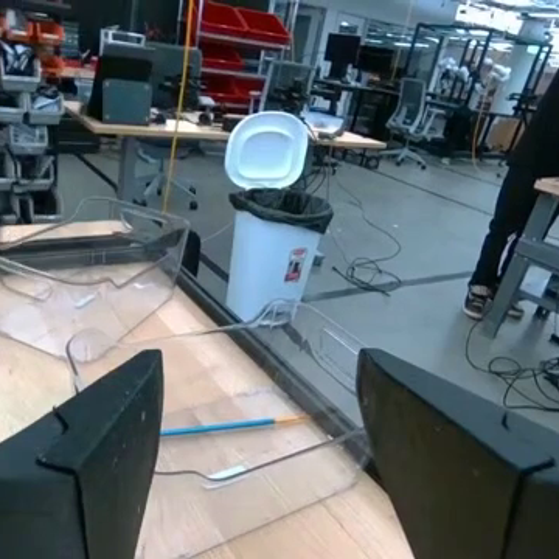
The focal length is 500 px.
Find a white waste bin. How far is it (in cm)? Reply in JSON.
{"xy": [281, 218], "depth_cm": 210.8}
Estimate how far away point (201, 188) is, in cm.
416.2
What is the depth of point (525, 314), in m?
2.92
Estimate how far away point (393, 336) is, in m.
2.48
